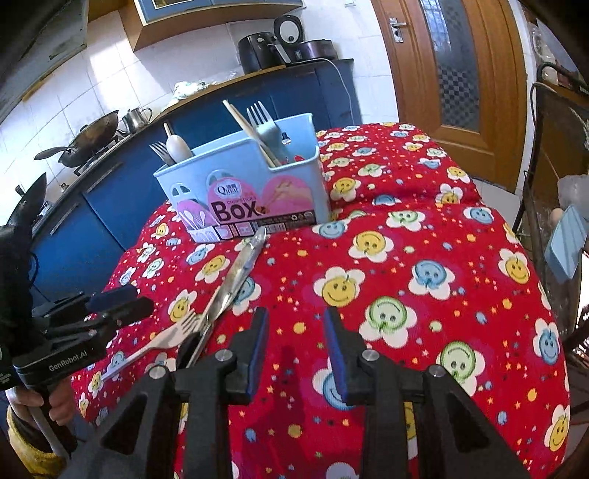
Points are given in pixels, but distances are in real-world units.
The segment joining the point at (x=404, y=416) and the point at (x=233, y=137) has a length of 11 inches.
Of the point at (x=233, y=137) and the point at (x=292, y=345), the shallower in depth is the point at (x=292, y=345).
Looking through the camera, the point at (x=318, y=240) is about 8 inches away.
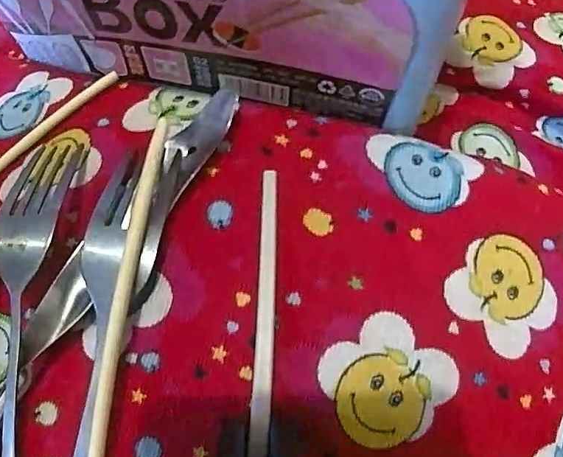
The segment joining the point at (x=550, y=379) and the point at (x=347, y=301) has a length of 3 inches.
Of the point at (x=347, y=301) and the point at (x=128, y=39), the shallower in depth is the point at (x=347, y=301).
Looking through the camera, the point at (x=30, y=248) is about 5 inches away.
